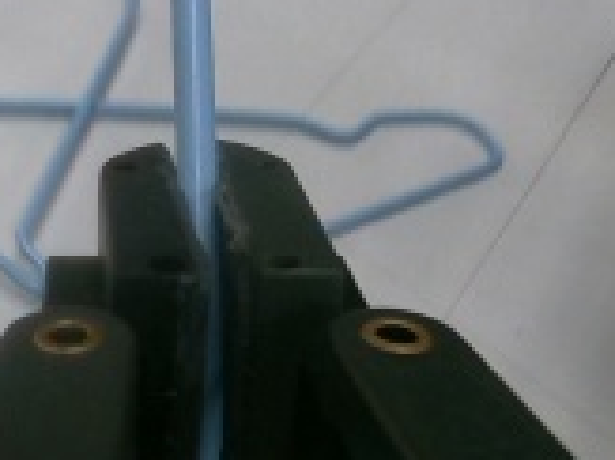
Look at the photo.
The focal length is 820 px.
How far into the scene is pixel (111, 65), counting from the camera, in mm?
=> Approximately 330 millimeters.
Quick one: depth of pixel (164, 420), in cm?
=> Approximately 8.5 centimeters.
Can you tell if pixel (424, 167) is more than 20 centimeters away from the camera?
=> Yes.
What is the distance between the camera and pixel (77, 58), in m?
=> Approximately 0.326 meters.
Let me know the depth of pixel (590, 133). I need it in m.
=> Approximately 0.399 meters.
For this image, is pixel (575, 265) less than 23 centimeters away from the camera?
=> No.
